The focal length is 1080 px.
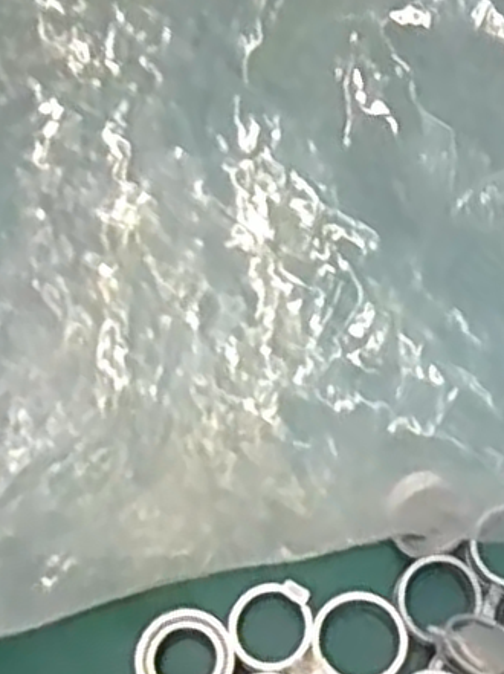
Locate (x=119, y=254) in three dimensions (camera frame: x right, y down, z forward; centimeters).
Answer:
(-4.6, -2.9, 37.7)

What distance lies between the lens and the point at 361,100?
0.389 meters

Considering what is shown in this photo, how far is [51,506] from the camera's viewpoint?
0.331 m

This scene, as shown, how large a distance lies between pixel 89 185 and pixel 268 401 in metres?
0.105

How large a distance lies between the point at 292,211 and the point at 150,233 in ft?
0.166

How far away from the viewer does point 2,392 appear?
352 mm

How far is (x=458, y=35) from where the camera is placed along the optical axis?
38.8cm

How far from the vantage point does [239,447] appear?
0.341 metres

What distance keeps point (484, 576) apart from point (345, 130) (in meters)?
0.165

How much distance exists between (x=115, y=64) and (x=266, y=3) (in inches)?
2.51

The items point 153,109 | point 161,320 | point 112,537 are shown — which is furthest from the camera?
point 153,109

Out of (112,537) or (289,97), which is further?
(289,97)

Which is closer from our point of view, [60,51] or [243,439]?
[243,439]

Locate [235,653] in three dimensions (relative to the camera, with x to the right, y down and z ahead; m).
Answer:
(-0.004, 0.089, 0.310)

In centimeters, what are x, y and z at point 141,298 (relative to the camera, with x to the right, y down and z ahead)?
(-3.8, -1.3, 36.9)

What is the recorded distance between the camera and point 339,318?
36.0 cm

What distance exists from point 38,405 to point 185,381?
4.7 cm

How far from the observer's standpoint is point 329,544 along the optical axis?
32.0cm

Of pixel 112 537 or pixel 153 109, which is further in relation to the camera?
pixel 153 109

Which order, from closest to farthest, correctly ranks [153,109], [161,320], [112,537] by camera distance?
[112,537] < [161,320] < [153,109]

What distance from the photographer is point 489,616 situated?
314 millimetres

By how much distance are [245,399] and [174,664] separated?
8.3 cm

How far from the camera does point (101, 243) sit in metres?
0.378
